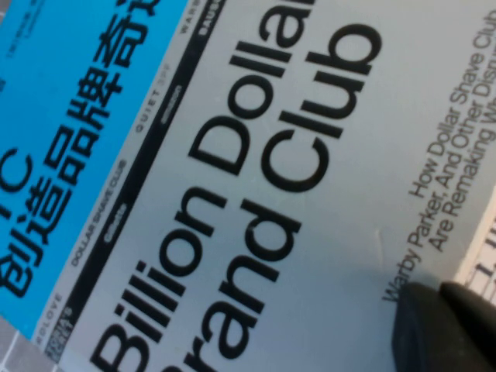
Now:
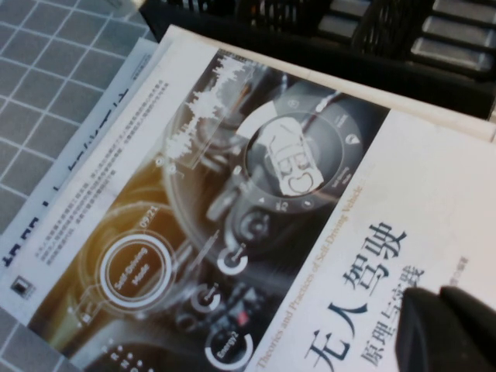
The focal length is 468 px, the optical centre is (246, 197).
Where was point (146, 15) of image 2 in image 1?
out of view
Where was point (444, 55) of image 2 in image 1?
out of view
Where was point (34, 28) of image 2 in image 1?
out of view
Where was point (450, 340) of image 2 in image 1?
on the gripper
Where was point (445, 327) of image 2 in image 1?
on the gripper
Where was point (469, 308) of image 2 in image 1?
on the gripper
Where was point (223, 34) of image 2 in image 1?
out of view
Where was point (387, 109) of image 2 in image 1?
out of view
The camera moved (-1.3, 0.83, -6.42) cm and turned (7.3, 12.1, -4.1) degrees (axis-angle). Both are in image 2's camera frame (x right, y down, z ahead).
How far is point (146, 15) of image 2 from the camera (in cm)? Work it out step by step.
In image 1: out of view, so can't triangulate
Depth ≈ 34.7 cm
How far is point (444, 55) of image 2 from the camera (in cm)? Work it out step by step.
In image 1: out of view, so can't triangulate
Depth ≈ 36.6 cm
